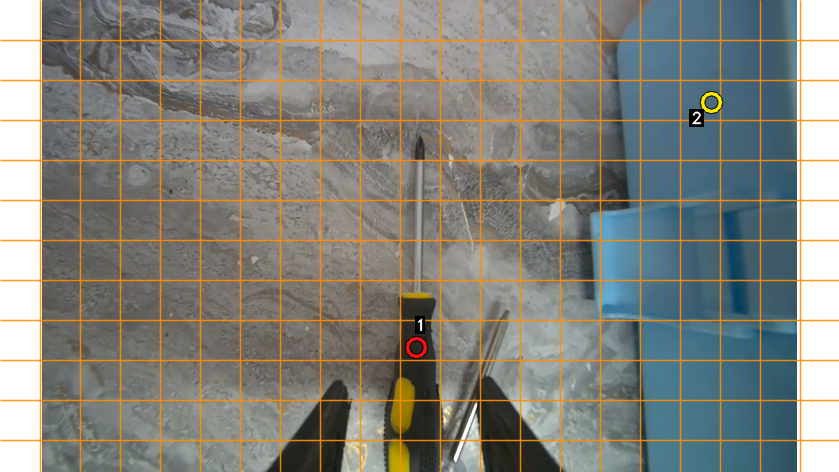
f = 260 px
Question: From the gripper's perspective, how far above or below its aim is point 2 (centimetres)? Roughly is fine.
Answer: Up: 9 cm

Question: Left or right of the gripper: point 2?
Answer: Right

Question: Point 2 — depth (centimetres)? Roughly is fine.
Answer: 10 cm

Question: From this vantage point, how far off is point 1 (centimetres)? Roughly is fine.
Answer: 12 cm

